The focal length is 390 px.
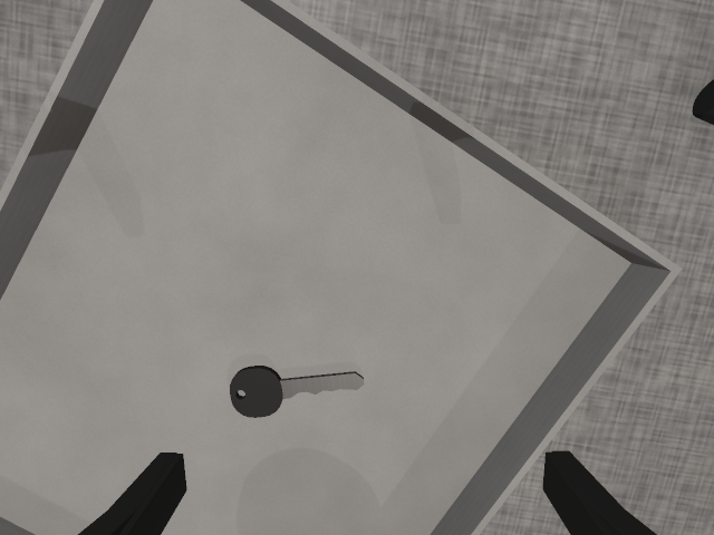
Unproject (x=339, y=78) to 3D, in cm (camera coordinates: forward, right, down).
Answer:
(14.5, -0.6, -7.0)

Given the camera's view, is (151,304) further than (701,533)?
No

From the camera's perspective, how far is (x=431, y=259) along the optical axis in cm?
15.6

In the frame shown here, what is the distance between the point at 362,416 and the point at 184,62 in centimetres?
15.4

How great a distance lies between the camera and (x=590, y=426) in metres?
0.171

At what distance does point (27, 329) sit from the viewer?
0.159m

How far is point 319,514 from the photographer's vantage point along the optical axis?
0.567 ft

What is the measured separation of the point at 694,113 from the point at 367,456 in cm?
18.5

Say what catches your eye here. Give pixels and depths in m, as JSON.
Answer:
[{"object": "tray", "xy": [292, 261], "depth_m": 0.156}, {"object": "key", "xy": [277, 389], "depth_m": 0.161}]

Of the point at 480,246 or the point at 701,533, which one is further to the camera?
the point at 701,533

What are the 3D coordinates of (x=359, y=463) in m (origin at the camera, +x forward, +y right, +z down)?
(0.169, 0.001, 0.084)

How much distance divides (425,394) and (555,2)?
158 mm

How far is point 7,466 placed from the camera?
6.63 inches

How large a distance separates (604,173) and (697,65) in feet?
0.167

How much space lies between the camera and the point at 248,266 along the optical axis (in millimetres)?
156

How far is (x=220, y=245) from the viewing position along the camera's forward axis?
0.155 metres

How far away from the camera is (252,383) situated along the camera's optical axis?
160mm
